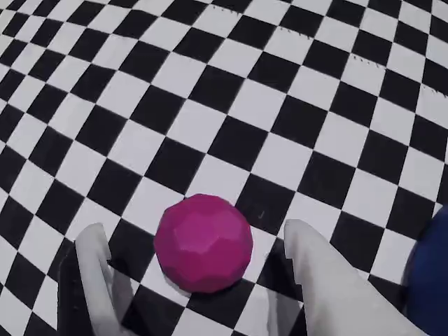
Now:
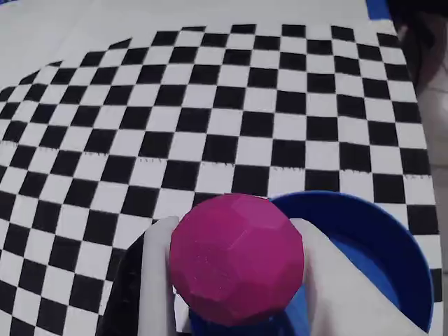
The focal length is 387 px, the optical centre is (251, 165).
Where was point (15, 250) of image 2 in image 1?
[150, 124]
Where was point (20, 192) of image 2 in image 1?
[175, 51]
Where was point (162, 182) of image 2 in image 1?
[381, 91]
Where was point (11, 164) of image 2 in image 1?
[163, 16]
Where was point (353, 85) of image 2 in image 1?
out of view
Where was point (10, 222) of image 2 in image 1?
[149, 85]
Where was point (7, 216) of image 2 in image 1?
[146, 76]
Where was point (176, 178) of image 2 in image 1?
[397, 92]
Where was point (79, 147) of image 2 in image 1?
[273, 19]
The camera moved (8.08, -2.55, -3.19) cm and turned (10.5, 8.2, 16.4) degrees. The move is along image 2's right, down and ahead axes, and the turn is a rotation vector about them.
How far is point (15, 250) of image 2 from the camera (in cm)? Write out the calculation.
Match in image 1: (150, 124)
Lens distortion: too large to triangulate
Estimated depth ~ 18.9 cm
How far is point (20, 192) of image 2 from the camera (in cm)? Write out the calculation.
Match in image 1: (175, 51)
Lens distortion: too large to triangulate
Estimated depth ~ 21.0 cm
